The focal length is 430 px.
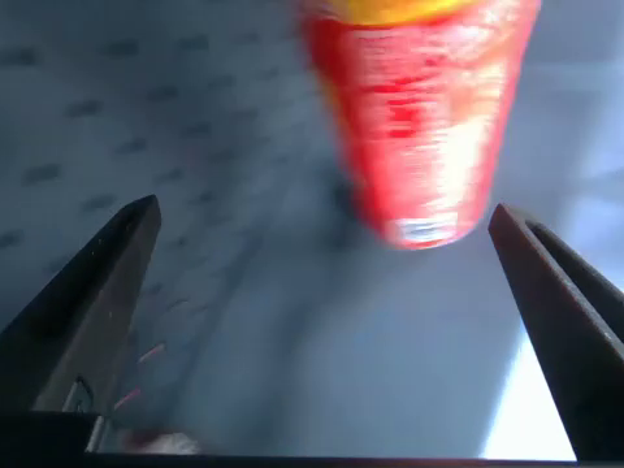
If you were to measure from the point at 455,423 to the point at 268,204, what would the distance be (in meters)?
0.154

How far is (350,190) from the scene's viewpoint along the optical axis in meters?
0.259

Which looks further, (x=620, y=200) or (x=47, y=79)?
(x=620, y=200)

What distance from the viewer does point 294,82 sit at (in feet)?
0.787

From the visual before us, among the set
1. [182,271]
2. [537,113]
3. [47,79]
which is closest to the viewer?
[47,79]

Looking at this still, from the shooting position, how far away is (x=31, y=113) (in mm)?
121

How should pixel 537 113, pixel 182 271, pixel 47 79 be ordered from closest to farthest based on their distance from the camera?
pixel 47 79 < pixel 182 271 < pixel 537 113

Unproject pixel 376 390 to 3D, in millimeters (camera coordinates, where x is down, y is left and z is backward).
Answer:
(80, -33, -218)

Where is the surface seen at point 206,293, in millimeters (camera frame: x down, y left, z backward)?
(32, 58, -230)

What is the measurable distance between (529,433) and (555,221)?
10.4cm

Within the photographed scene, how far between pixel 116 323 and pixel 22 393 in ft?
0.100

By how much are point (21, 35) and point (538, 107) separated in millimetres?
249

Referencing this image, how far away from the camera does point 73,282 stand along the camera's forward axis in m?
0.086

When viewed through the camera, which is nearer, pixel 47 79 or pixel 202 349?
pixel 47 79

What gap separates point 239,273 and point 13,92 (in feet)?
0.519

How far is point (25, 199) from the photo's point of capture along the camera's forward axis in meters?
0.127

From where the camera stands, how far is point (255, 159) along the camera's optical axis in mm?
231

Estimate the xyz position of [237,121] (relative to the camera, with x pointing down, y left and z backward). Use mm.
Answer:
(-54, 36, -205)

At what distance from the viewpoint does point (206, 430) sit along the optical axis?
231 millimetres

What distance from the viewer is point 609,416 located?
7.8 cm

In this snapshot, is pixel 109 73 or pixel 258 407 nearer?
pixel 109 73

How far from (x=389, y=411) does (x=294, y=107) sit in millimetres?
173

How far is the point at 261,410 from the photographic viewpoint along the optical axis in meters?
0.228
